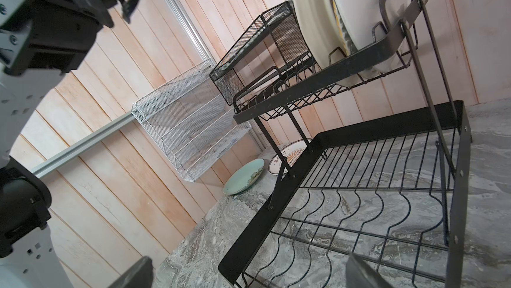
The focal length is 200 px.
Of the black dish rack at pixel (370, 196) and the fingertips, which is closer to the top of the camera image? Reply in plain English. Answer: The black dish rack at pixel (370, 196) is closer to the top edge than the fingertips.
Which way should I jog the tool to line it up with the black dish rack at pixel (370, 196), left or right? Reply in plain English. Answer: With respect to the fingers, the black dish rack at pixel (370, 196) is located on the right.
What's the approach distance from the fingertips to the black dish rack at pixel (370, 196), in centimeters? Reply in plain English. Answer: To be level with the black dish rack at pixel (370, 196), the gripper must still advance 22.8 cm.
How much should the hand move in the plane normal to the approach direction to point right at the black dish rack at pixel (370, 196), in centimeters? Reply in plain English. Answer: To center the black dish rack at pixel (370, 196) on the tool axis, the gripper moves 23.1 cm to the right and 14.3 cm down.
